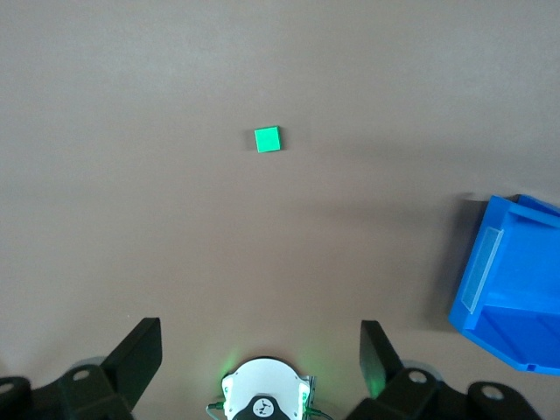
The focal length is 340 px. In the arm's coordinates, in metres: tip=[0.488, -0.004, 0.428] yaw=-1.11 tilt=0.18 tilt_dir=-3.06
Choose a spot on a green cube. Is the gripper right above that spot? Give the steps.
Green cube: at (267, 137)
Going straight down, the gripper lands at: (293, 186)
Offset right in the image ≈ -0.039 m
Offset up in the image ≈ 0.084 m
Image right, in the arm's axes = (cos(yaw), sin(yaw)) = (cos(-1.11), sin(-1.11)) = (0.445, -0.896)
Image up, in the arm's axes = (-sin(yaw), cos(yaw)) = (0.896, 0.445)
Move = offset right × image right + offset up × image up = -0.039 × (0.445, -0.896) + 0.084 × (0.896, 0.445) = (0.058, 0.072) m
New position = tip + move = (0.488, -0.004) + (0.058, 0.072) = (0.546, 0.068) m
Distance to move = √(0.058² + 0.072²) = 0.092 m
Lined up (within 0.02 m)? 0.092 ≥ 0.02, so no
